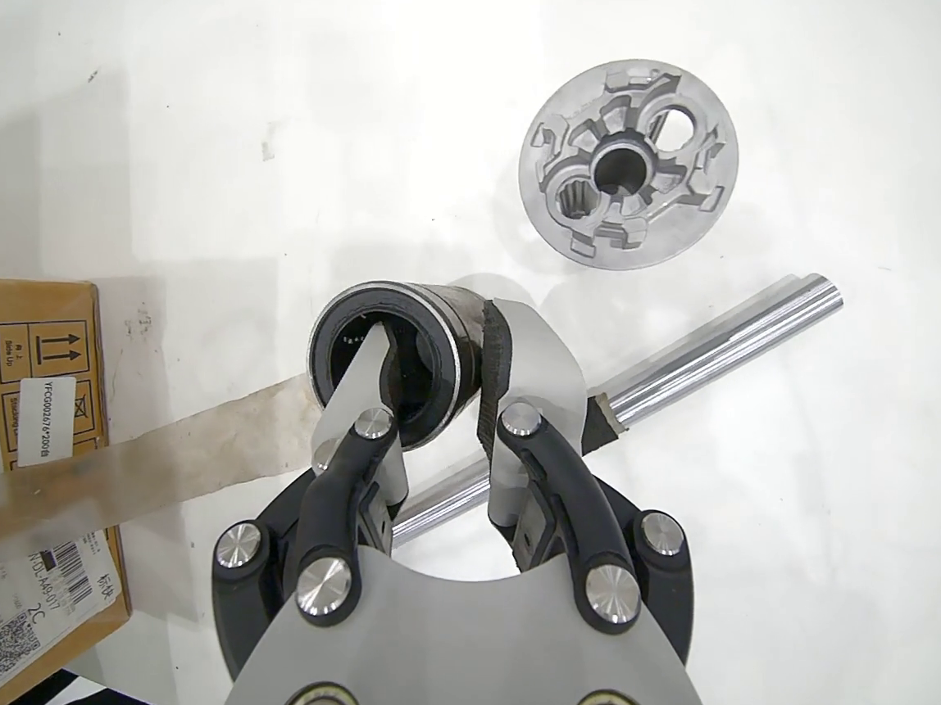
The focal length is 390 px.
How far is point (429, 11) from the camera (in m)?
0.169
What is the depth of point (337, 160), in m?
0.186
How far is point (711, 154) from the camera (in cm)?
9.5
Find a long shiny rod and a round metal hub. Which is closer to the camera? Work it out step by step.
Long shiny rod: at (789, 306), depth ≈ 13.1 cm
Round metal hub: at (611, 189), depth ≈ 10.1 cm
Compare the depths: 10.1 < 13.1
Closer: round metal hub
